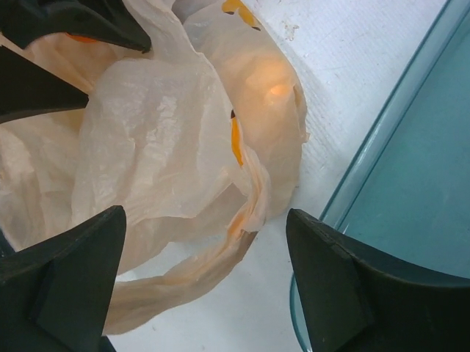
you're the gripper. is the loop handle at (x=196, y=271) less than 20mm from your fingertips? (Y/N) N
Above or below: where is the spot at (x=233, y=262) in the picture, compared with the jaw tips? below
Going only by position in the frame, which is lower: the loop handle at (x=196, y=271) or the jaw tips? the loop handle at (x=196, y=271)
